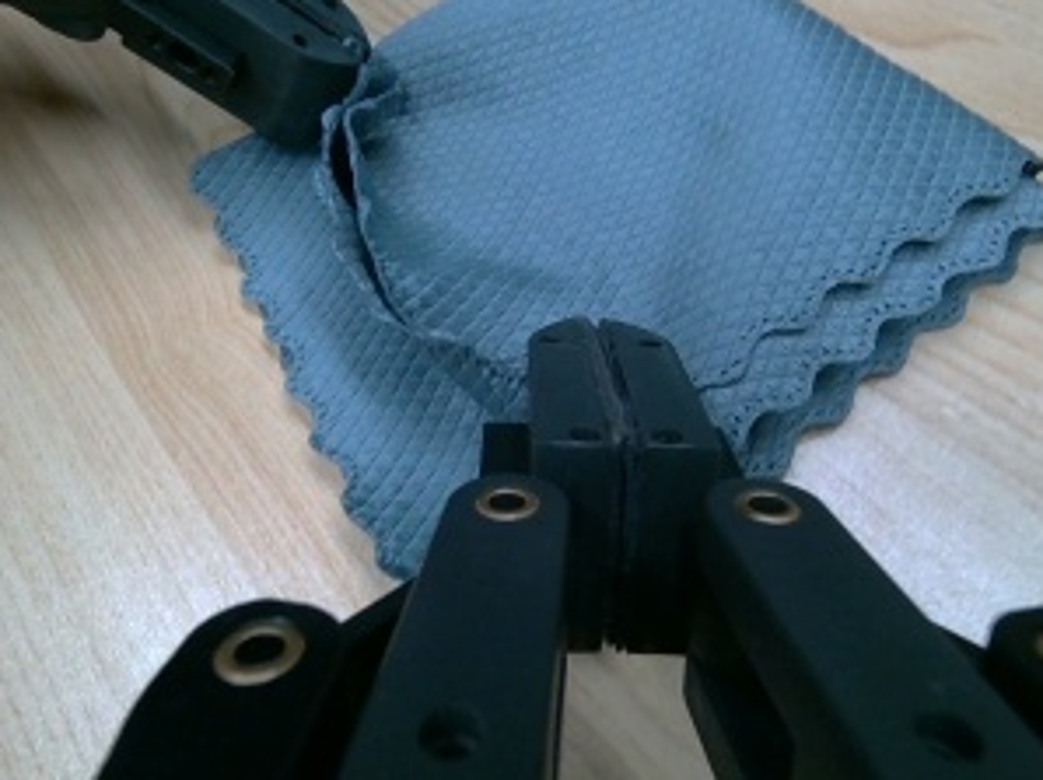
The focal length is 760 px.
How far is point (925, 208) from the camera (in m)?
0.108
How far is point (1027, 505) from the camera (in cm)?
10.6
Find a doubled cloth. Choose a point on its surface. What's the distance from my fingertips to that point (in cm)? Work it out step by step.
Where the fingertips would meet: at (590, 404), depth ~ 11.2 cm
Doubled cloth: at (628, 148), depth ~ 14.3 cm
Ahead = object depth - fingertip depth = 14.3 - 11.2 = 3.1 cm
Right of the fingertips ~ 0.9 cm
Down from the fingertips ~ -4.6 cm
Straight-line distance = sqrt(ahead**2 + right**2 + down**2) = sqrt(3.1**2 + 0.9**2 + (-4.6)**2) = 5.6 cm
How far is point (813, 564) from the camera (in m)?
0.062
